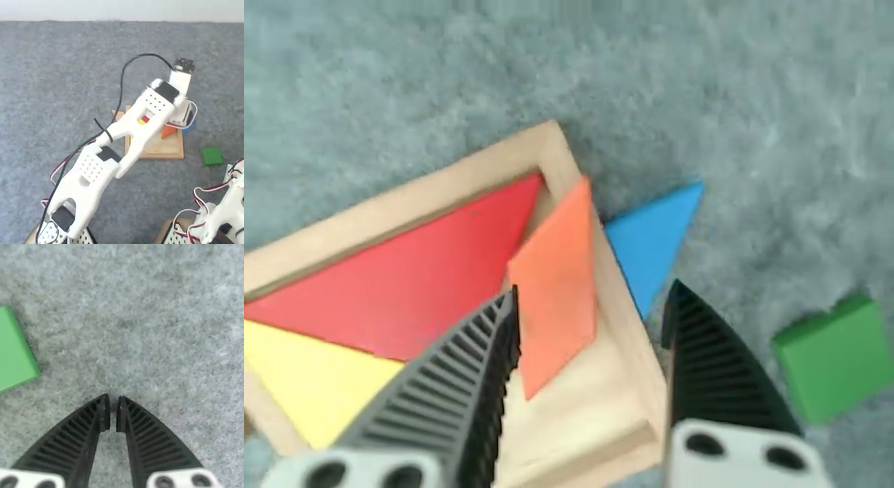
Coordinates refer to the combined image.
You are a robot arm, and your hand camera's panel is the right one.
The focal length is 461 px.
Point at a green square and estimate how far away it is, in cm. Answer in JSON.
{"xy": [832, 356], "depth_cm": 15.0}
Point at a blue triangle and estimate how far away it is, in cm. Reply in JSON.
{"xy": [651, 240], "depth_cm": 13.6}
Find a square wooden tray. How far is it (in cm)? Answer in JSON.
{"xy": [447, 189], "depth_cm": 12.4}
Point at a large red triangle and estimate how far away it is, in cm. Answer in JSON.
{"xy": [406, 280], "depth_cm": 13.0}
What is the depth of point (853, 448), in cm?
17.4
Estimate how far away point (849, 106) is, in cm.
13.3
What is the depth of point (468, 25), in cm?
11.8
